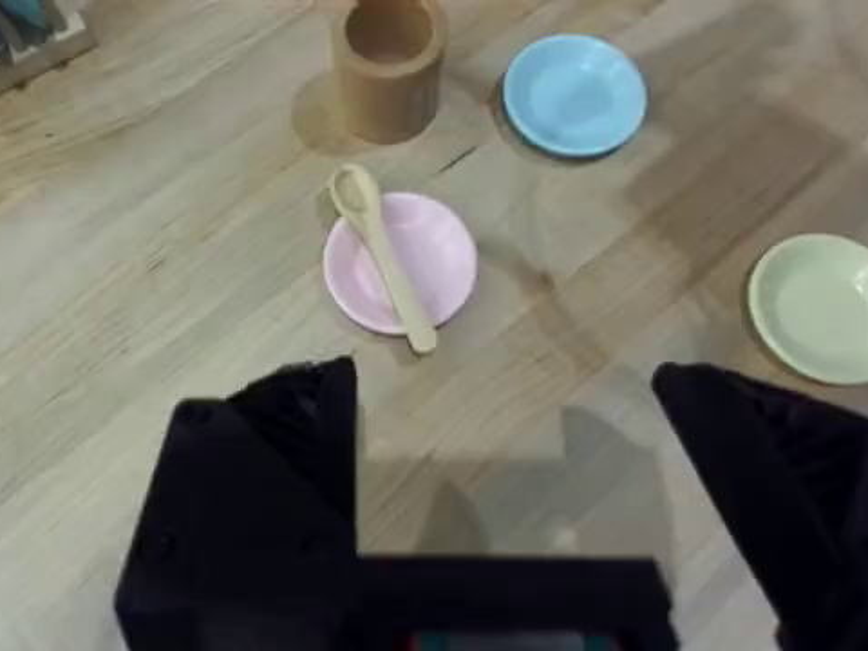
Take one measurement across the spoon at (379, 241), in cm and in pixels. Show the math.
Physical span ~ 11.0 cm
Edges: (341, 166), (433, 349)
Apparent span = sqrt((433 - 341)**2 + (349 - 166)**2) = 205 px
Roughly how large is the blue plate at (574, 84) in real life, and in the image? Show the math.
Physical span ~ 8.0 cm
Edges: (503, 95), (646, 95)
Apparent span = 646 - 503 = 143 px
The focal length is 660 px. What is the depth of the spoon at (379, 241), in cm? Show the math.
Depth = focal length * physical span / apparent span = 660 * 11.0 / 205 = 35.4 cm
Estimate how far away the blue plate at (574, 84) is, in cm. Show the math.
Depth = focal length * physical span / apparent span = 660 * 8.0 / 143 = 36.9 cm
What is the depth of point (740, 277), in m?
0.346
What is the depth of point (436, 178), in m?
0.367
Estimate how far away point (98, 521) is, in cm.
31.6
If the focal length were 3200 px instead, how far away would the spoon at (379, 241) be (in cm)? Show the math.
Depth = focal length * physical span / apparent span = 3200 * 11.0 / 205 = 171.7 cm
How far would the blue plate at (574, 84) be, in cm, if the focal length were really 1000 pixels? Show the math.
Depth = focal length * physical span / apparent span = 1000 * 8.0 / 143 = 55.9 cm
